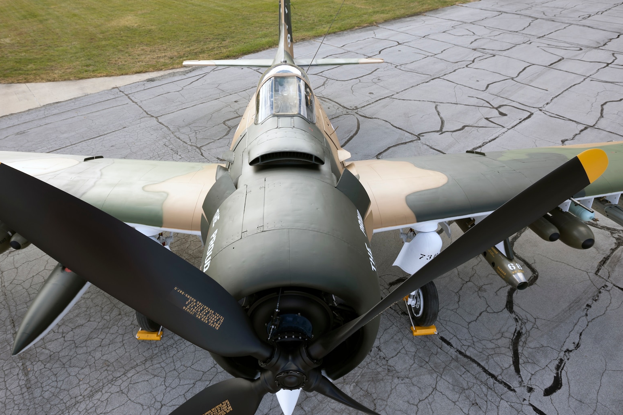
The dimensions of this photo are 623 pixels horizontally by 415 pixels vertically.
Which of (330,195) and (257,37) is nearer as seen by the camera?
(330,195)

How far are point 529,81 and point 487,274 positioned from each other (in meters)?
8.36

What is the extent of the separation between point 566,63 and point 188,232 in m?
13.5

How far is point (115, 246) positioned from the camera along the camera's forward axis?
208 cm

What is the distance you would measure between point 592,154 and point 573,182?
18cm

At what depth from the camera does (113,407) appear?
361 cm

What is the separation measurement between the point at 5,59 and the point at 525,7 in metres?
22.7

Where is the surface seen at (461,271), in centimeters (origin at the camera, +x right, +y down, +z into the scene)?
(219, 96, 540)

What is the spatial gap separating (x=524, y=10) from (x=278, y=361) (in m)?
21.0

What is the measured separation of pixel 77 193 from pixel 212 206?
196cm

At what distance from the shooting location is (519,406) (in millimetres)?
3839

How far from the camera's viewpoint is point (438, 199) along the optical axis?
14.3 ft

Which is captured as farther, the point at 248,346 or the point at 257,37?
the point at 257,37

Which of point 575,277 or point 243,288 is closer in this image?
point 243,288

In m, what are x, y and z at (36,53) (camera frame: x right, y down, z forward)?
(-10.53, -5.89, 12.91)

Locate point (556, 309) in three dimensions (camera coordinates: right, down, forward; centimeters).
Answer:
(320, 135, 489)

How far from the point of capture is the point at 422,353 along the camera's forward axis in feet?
14.1

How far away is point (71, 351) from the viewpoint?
410 centimetres

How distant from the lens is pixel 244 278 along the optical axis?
8.26 feet

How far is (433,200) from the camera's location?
14.2 feet

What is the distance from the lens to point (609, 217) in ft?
15.1

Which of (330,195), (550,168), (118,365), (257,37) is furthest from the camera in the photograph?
(257,37)

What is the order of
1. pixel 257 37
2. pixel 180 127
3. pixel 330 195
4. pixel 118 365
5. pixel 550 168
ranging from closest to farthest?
pixel 330 195, pixel 118 365, pixel 550 168, pixel 180 127, pixel 257 37
